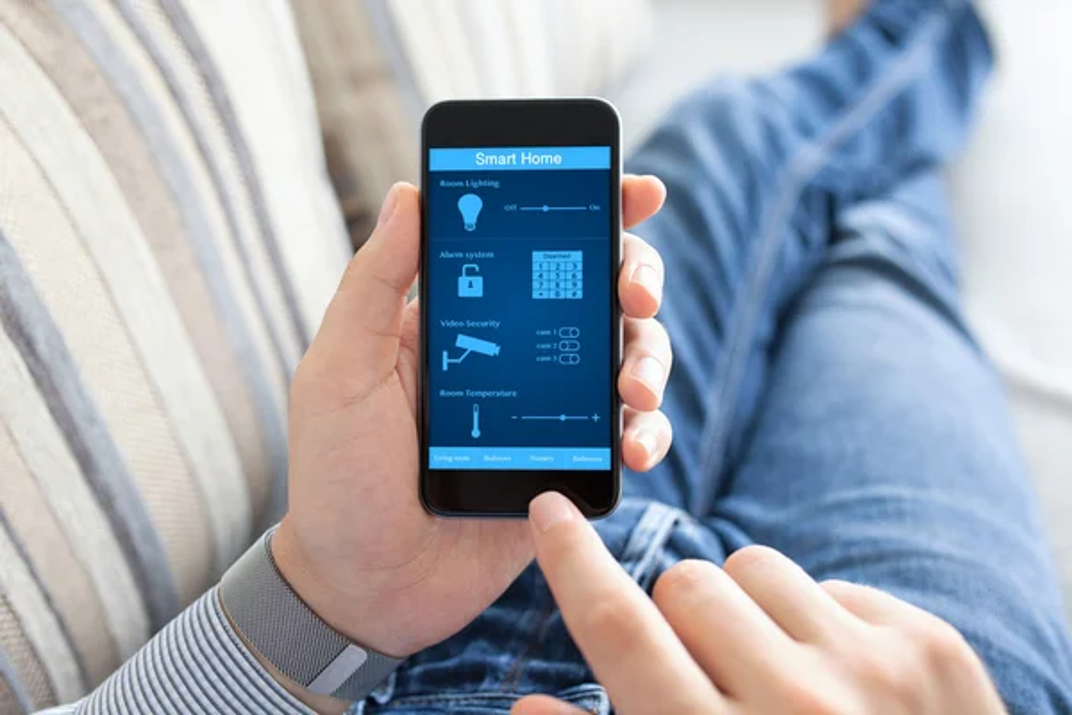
width (the black smartphone at (520,306)) ... 0.07 m.
the wristwatch at (297,631) end-to-end length ... 0.06 m.
the black smartphone at (520,306) estimated length ... 0.14 m.
the black smartphone at (520,306) depth estimate ... 0.45 m.
the black smartphone at (520,306) to the wristwatch at (297,631) dist ... 0.13 m.
